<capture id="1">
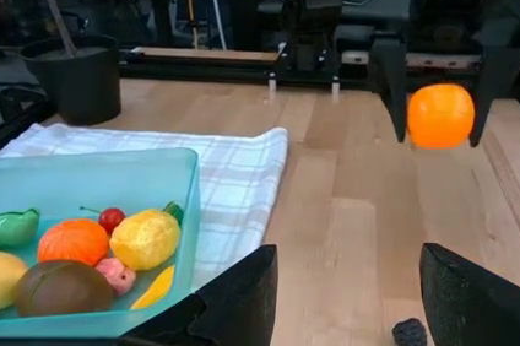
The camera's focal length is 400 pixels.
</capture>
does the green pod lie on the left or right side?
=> left
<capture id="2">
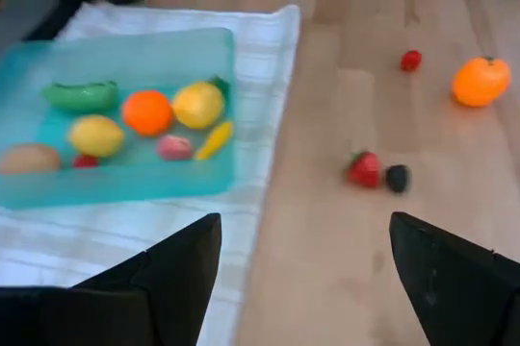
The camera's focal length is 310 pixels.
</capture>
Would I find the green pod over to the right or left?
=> left
